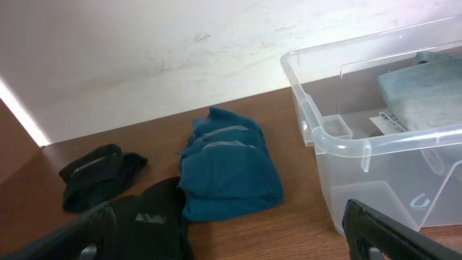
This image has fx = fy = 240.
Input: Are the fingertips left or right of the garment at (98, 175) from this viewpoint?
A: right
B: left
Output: A
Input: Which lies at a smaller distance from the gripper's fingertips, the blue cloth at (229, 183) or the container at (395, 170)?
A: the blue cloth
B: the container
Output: B
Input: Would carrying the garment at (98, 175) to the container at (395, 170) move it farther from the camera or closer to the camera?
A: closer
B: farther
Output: A
